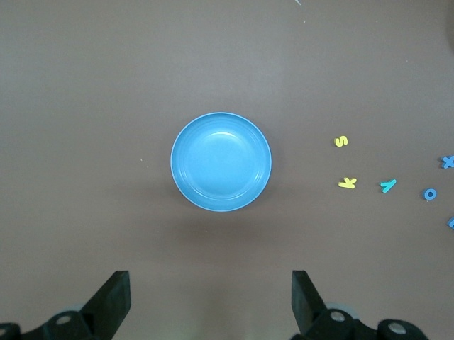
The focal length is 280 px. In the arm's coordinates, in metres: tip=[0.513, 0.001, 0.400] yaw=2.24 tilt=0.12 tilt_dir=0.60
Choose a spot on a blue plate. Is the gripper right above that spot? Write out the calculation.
Blue plate: pixel (221, 154)
Spot straight below the gripper: (225, 162)
Offset right in the picture ≈ -0.008 m
Offset up in the picture ≈ 0.019 m
Picture right, in the arm's axes = (cos(yaw), sin(yaw)) = (cos(2.24), sin(2.24)) = (-0.620, 0.784)
Picture up, in the arm's axes = (-sin(yaw), cos(yaw)) = (-0.784, -0.620)
Move = offset right × picture right + offset up × picture up = -0.008 × (-0.620, 0.784) + 0.019 × (-0.784, -0.620) = (-0.010, -0.018) m
Goal = tip + move = (0.513, 0.001) + (-0.010, -0.018) = (0.503, -0.017) m
Length of the move = √((-0.010)² + (-0.018)²) = 0.021 m
Lined up (within 0.02 m)? 0.021 ≥ 0.02, so no
